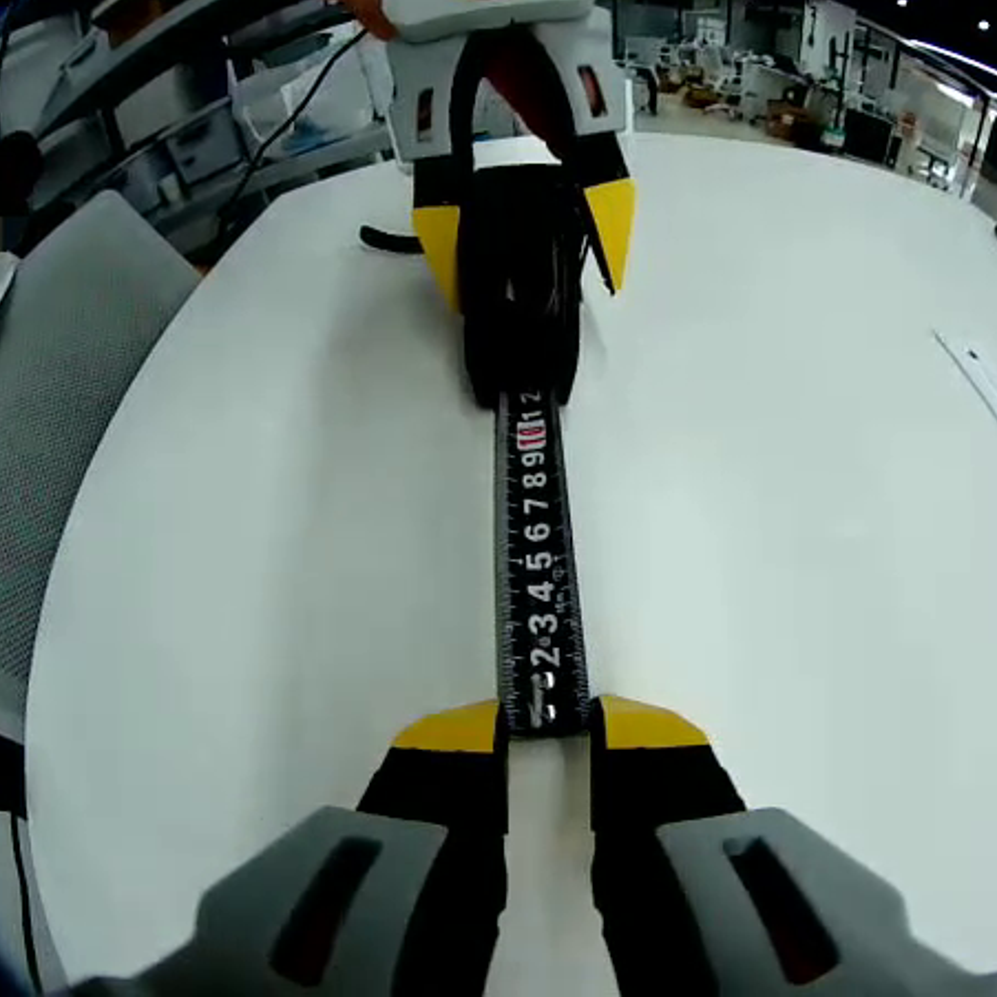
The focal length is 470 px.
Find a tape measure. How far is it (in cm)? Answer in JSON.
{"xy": [542, 686], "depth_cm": 11.5}
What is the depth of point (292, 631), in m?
0.140
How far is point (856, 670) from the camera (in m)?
0.123
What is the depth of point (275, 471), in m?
0.181
